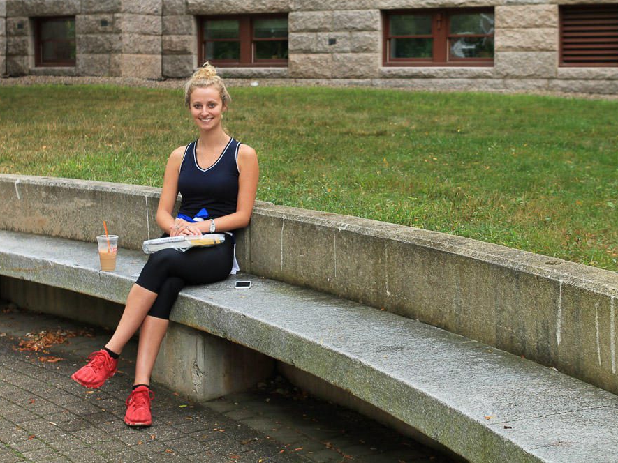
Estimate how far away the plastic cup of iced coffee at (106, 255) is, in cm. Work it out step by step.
Endpoints: (108, 234), (108, 271)
Physical size ≈ 22.9 cm
Apparent size = 271 - 234 = 37 px
Focal length ≈ 960 px
Distance from the camera = focal length · physical size / apparent size = 960 · 22.9 / 37 = 594.2 cm
